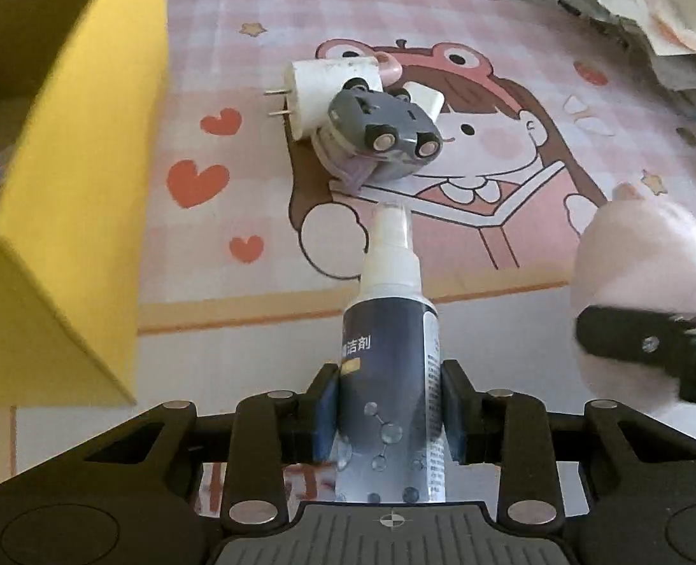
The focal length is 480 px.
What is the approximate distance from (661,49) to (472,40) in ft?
0.555

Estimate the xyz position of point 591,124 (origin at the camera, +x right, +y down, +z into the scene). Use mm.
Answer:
(190, -124, 325)

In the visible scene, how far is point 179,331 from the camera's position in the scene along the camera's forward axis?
0.648 ft

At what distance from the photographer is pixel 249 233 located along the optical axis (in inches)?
8.97

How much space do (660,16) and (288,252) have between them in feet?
1.292

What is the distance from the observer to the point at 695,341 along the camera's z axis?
104 mm

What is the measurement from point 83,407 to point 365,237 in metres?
0.155

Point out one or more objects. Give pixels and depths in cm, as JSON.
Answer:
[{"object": "grey toy car", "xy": [384, 125], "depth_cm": 20.8}, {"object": "yellow cardboard box", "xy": [94, 151], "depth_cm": 13.9}, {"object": "white plug adapter", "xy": [330, 90], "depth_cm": 23.5}, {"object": "plush", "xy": [661, 272], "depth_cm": 14.3}, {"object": "dark blue spray bottle", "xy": [390, 367], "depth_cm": 12.6}]

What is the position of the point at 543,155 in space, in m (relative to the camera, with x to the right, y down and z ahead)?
(0.130, -0.085, 0.293)

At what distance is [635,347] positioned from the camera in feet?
0.433

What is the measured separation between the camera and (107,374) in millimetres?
147

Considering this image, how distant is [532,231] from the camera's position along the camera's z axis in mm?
256

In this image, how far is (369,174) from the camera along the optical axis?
9.50 inches

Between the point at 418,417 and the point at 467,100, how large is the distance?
0.259 m

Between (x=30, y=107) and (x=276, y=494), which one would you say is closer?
(x=276, y=494)

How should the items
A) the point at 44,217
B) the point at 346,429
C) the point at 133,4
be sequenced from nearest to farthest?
the point at 44,217
the point at 346,429
the point at 133,4

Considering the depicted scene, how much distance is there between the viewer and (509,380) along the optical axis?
20.8 centimetres

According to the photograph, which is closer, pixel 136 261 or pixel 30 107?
pixel 136 261
